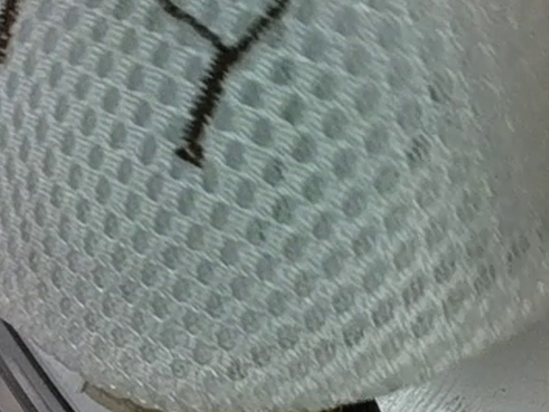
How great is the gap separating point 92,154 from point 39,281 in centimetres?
2.4

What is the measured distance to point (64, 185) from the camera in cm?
7.1

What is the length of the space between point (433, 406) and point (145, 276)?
162mm

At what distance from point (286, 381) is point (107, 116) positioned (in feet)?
0.146

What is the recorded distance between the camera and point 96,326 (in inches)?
3.05

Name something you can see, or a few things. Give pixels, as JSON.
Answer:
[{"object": "bag", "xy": [354, 132]}]

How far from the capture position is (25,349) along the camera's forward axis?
29.9 cm

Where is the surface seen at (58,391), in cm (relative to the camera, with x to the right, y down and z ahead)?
(-12.7, 11.0, 28.4)

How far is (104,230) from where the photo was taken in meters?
0.072

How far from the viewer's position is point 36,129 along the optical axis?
7.0 centimetres

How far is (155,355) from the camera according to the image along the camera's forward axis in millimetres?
77

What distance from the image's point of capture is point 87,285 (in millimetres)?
76

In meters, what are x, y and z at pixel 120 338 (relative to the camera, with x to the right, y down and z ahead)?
(-0.023, 0.020, 0.077)

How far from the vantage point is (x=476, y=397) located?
7.42 inches

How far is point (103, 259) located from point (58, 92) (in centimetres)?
2.4
